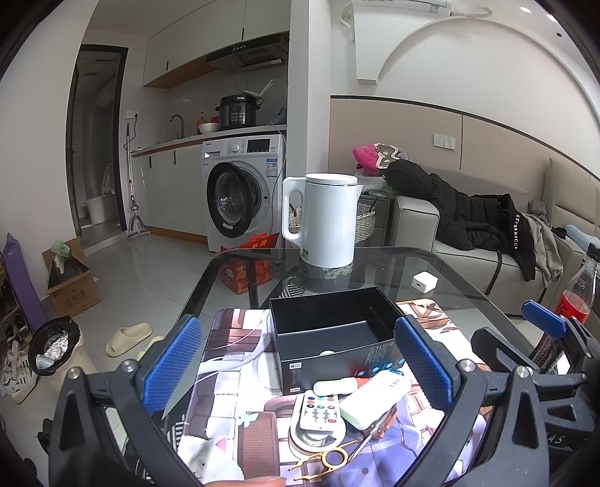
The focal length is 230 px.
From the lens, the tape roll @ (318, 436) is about 0.189 m away.
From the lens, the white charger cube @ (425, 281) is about 0.465 m away.
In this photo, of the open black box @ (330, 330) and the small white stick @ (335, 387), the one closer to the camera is the small white stick.
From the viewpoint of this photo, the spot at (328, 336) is 0.342 m away.
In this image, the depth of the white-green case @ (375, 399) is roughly 0.201 m.
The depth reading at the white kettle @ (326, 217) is 0.538 m.
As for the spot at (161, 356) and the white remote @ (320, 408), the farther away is the white remote @ (320, 408).
